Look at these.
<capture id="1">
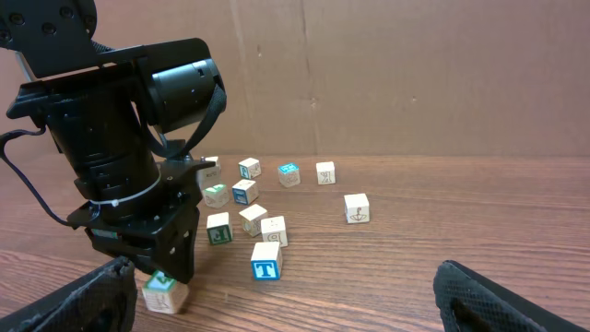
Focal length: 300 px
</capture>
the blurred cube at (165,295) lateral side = left
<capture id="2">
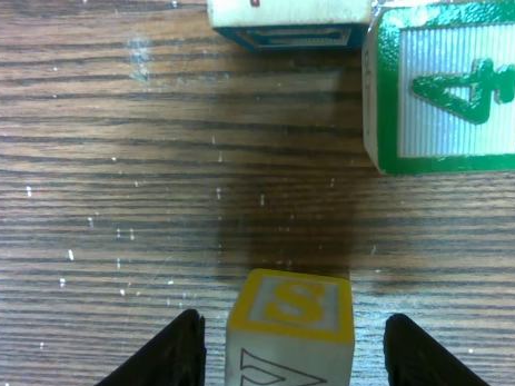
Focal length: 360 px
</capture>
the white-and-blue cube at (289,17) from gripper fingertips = 7.4 cm
